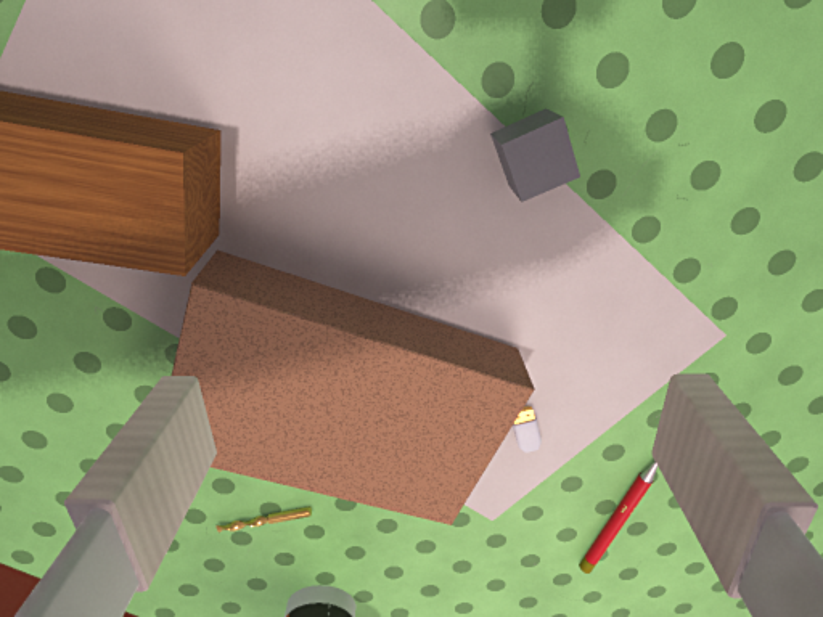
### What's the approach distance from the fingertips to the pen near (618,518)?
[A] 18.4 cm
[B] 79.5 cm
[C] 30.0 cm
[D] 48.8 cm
A

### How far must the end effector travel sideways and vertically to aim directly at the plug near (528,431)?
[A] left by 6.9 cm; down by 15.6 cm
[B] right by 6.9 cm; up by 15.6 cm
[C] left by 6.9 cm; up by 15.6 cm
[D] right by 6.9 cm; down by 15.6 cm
D

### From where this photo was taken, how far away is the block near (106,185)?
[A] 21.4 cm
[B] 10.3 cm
A

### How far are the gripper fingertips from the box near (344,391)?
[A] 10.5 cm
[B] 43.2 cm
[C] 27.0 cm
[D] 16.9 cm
D

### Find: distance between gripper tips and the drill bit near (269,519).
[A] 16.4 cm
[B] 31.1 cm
B

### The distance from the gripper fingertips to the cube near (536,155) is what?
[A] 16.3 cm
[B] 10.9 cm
A

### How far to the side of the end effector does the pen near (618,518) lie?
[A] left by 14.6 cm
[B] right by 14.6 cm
B

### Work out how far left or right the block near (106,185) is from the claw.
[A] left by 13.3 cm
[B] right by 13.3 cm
A

